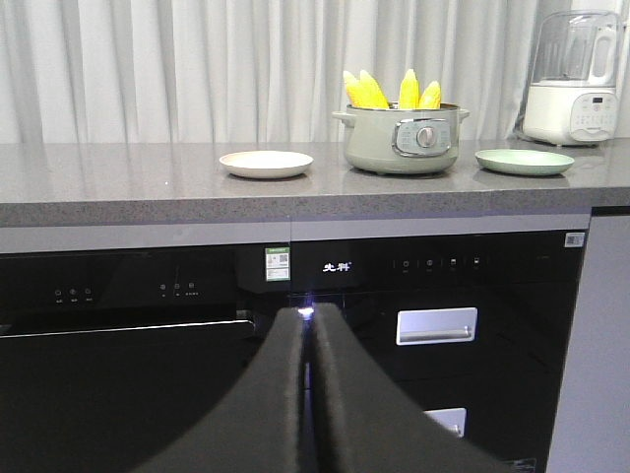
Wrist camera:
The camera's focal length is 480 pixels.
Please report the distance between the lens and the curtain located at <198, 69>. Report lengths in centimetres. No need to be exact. 137 centimetres
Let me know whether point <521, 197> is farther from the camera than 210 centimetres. no
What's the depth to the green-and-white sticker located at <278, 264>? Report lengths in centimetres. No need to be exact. 89 centimetres
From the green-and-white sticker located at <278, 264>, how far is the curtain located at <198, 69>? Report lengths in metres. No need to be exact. 0.73 metres
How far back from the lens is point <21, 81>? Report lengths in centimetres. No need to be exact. 135 centimetres
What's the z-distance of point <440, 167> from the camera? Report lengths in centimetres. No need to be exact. 98 centimetres
